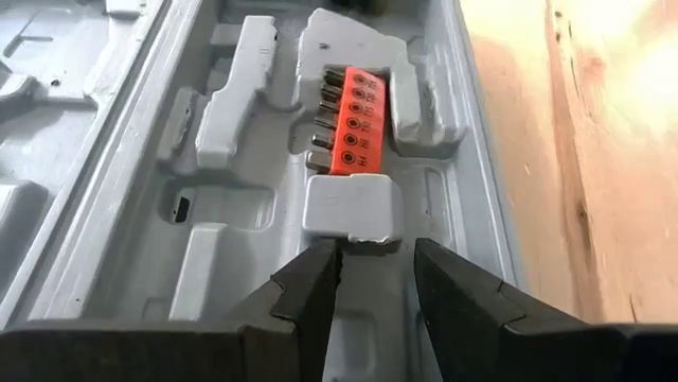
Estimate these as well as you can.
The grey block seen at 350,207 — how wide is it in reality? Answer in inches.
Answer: Close to 1.3 in.
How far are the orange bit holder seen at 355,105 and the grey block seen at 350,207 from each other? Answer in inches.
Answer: I'd say 1.6 in.
